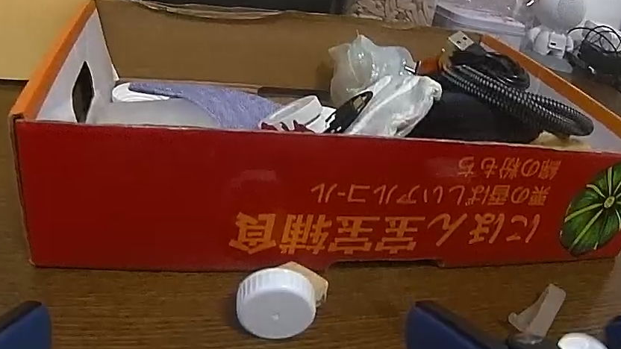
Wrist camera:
the white cap at column 276, row 301 grasp width: 2.9 cm
